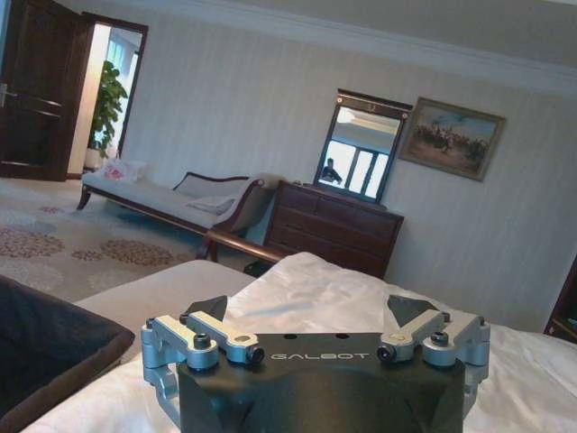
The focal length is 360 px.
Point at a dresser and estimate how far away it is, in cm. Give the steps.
Pixel: (352, 232)
Edge pixels: (273, 212), (394, 245)
Apparent size = sqrt((394 - 273)^2 + (245 - 212)^2) = 125 px
True size ≈ 148.9 cm
Depth = focal length * true size / apparent size = 360 * 148.9 / 125 = 428.8 cm
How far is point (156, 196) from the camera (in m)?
4.43
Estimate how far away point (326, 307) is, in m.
1.31
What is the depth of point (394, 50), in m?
4.53
